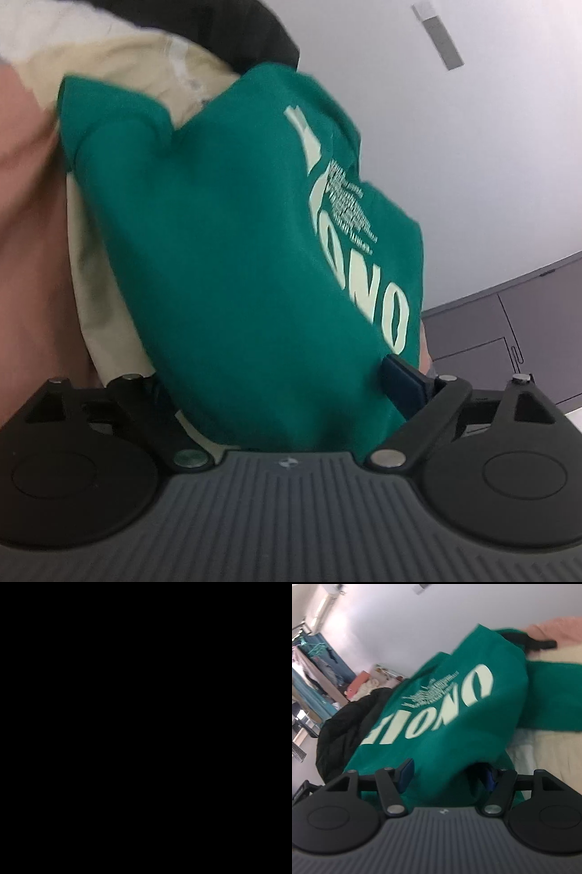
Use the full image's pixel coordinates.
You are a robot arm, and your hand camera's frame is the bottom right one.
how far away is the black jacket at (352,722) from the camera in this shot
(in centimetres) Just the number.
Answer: 72.0
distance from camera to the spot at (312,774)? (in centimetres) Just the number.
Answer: 145.0
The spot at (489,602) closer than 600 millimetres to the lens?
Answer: No.
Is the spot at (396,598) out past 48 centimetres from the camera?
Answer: Yes.
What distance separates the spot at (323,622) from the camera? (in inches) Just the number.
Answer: 55.5
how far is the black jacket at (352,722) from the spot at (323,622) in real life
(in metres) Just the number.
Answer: 1.855
